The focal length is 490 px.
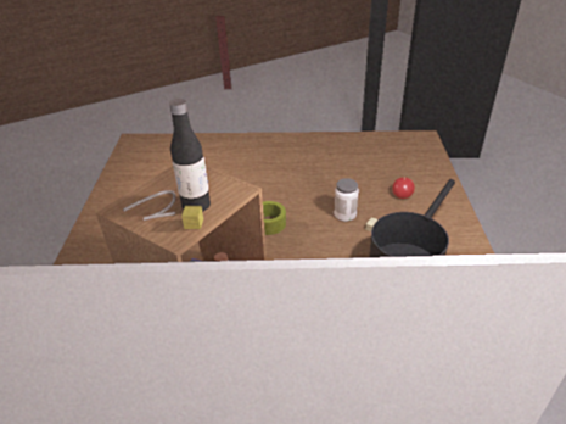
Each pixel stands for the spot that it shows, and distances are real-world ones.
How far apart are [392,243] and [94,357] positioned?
819mm

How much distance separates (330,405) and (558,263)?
564mm

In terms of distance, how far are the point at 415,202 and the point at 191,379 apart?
0.894 meters

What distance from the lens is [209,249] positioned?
1.336 m

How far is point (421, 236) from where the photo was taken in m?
1.340

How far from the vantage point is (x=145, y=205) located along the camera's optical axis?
1.049 meters

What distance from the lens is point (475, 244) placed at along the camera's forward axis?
1.371m

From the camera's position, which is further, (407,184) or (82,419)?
(407,184)

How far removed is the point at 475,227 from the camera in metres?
1.431

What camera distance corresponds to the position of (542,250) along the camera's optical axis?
257.8cm

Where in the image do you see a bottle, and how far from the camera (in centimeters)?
[188,160], 94.4 centimeters

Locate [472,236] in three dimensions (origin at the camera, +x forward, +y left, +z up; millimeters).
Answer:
(1397, -559, -73)

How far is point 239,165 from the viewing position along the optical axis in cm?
173.7

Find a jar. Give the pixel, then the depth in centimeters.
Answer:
[346,199], 141.7 centimeters

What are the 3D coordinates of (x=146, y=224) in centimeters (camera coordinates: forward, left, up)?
(99.7, 27.0, -2.6)

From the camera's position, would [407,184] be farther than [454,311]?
Yes

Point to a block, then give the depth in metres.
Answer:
(192, 217), 0.964 metres

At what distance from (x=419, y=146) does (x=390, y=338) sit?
3.482ft

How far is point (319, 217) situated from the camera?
58.71 inches

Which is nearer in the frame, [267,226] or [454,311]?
[454,311]
